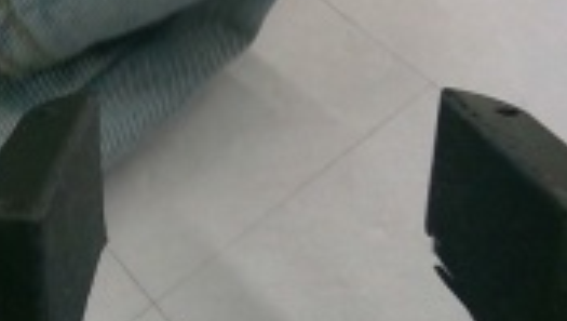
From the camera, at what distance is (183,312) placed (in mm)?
150

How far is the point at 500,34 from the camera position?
203 millimetres

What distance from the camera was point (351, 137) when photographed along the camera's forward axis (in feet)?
0.585

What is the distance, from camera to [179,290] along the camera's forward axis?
0.498 feet

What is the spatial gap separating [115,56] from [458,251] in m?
0.099

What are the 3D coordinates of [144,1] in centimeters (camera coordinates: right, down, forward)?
(-3.0, -3.4, 14.7)

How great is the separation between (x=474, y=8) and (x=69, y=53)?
11.9 cm

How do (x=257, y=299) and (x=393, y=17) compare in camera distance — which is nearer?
(x=257, y=299)

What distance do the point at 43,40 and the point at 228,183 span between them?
0.177ft

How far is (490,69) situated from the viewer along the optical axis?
196 mm

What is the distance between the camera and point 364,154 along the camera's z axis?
177mm

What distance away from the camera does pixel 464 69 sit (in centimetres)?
19.5

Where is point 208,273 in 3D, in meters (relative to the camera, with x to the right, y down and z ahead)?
(-0.016, 0.024, 0.155)

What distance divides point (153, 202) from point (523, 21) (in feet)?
0.391

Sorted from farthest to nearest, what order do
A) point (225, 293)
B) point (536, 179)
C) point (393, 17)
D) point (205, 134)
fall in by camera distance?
1. point (393, 17)
2. point (205, 134)
3. point (225, 293)
4. point (536, 179)

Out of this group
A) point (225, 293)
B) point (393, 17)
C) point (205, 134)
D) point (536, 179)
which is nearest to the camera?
point (536, 179)

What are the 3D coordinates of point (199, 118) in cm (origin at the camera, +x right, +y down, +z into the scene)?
(-2.1, -1.1, 17.6)

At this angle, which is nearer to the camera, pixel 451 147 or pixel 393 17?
pixel 451 147

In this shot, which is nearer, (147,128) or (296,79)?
(147,128)

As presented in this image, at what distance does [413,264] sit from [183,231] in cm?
5.2

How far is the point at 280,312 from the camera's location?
6.01 inches

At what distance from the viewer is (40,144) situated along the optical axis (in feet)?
0.273

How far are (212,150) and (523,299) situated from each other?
0.329 ft
